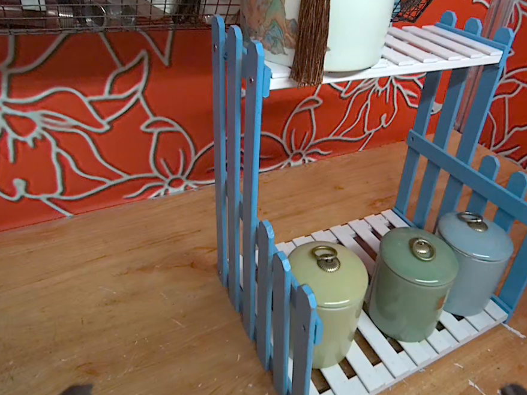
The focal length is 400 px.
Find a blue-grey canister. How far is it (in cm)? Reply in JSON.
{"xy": [476, 237], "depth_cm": 43.4}
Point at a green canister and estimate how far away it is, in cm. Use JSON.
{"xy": [416, 269], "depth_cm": 39.3}
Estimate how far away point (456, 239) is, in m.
0.437
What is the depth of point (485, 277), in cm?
43.2
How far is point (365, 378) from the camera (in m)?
0.391
